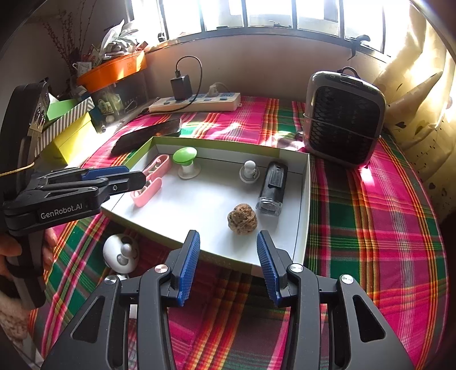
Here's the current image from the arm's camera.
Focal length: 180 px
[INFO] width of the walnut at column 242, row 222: 2.7cm.
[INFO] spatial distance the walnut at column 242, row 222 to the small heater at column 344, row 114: 18.8cm.
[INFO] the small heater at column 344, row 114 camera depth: 17.3cm.
